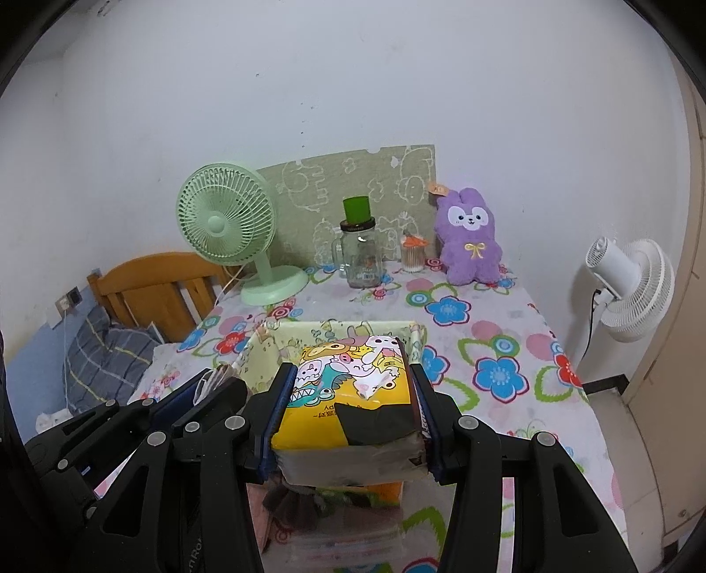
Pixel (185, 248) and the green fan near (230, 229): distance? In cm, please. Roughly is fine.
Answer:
about 43 cm
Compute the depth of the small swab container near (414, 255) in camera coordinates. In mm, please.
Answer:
about 586 mm
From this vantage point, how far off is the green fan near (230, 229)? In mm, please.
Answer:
about 454 mm
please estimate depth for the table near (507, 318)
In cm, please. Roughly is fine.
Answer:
about 42 cm
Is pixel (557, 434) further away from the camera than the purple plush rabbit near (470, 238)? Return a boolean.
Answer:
false
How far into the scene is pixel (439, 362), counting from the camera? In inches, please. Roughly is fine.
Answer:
about 14 in
